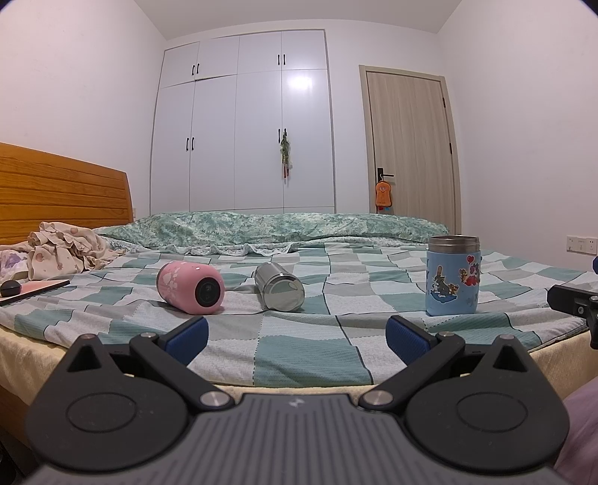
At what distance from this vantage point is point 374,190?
7.792ft

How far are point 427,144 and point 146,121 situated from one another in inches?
106.42

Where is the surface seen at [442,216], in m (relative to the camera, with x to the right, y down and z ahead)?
(1.342, -0.293, 2.383)

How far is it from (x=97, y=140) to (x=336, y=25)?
99.27 inches

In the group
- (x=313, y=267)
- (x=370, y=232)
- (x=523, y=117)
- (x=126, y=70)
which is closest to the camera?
(x=313, y=267)

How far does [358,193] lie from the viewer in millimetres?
2381

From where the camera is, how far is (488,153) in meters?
1.865

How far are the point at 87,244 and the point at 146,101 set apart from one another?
2029 millimetres

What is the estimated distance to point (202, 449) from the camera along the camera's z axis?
4.4 cm

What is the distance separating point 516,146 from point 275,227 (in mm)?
1832

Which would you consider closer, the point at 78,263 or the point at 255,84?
the point at 78,263

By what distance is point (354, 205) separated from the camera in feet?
7.838

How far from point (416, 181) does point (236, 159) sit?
164.2 centimetres

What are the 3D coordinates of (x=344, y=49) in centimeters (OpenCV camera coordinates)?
(44.6, -198.4, 226.8)

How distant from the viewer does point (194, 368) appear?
0.236 meters

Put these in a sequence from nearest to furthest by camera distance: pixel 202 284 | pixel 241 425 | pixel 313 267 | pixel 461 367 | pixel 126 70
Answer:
pixel 241 425 < pixel 461 367 < pixel 202 284 < pixel 313 267 < pixel 126 70

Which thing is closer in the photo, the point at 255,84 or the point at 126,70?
the point at 126,70

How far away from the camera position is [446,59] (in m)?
2.194

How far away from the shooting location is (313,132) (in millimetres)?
2343

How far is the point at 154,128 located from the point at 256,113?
106.3 cm

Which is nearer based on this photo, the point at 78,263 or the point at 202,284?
the point at 202,284

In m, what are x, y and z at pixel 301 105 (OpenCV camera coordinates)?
(0.017, -1.299, 2.323)

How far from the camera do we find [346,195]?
2.383 m
